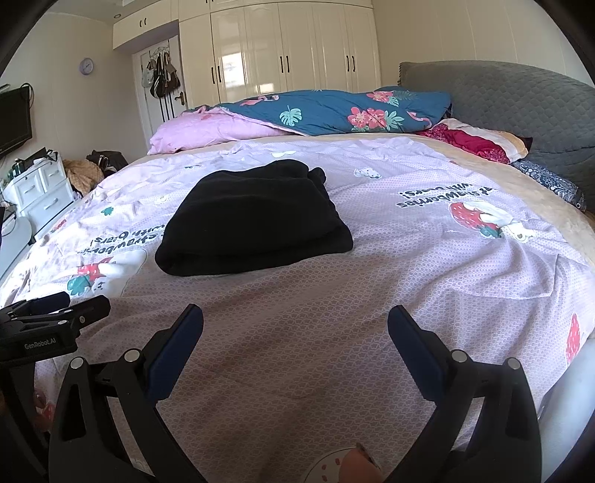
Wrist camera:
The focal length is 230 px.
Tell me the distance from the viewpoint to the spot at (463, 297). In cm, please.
14.9 cm
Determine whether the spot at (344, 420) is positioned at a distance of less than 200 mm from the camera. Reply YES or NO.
YES
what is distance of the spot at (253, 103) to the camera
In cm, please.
109.6 cm
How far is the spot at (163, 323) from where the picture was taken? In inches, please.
6.2 in
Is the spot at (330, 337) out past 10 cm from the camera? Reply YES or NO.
YES
